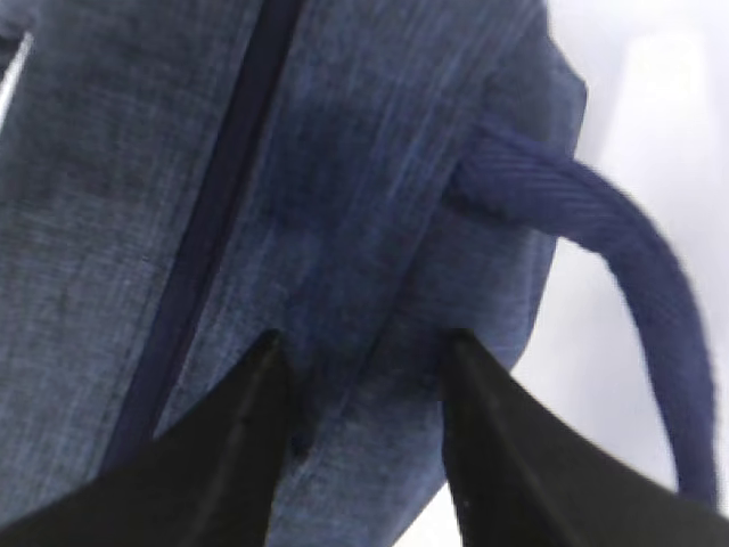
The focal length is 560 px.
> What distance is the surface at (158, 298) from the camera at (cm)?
13.0 cm
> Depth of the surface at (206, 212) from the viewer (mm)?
123 mm
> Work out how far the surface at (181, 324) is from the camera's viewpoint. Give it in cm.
12.8 cm
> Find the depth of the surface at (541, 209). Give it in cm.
10.8 cm
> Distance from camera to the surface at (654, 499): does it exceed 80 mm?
no
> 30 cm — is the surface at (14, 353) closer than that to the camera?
yes
